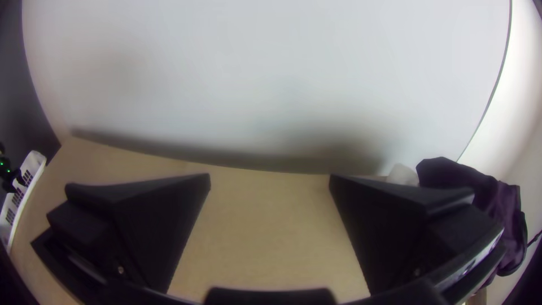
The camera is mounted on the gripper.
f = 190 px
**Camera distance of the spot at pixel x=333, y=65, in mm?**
Roughly 367 mm

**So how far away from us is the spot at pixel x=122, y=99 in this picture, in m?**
Roughly 0.467 m

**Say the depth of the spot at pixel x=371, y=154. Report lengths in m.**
Roughly 0.508 m

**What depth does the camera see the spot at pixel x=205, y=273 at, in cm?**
Roughly 22.2 cm

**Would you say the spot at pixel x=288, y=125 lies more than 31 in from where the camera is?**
No

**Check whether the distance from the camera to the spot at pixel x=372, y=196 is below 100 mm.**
Yes

